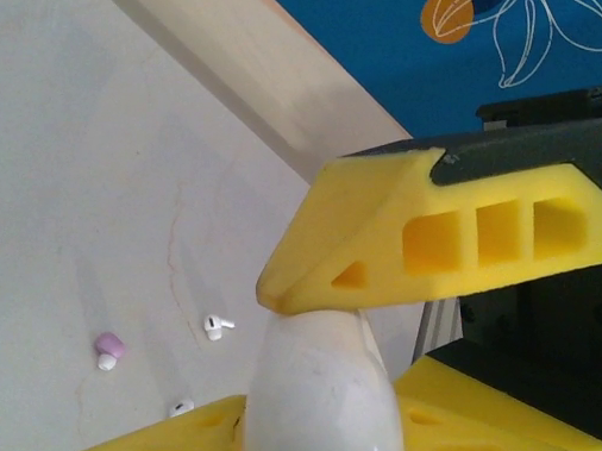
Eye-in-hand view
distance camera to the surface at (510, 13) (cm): 54
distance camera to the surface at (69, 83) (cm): 49
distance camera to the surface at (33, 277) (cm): 35
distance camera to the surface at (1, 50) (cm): 46
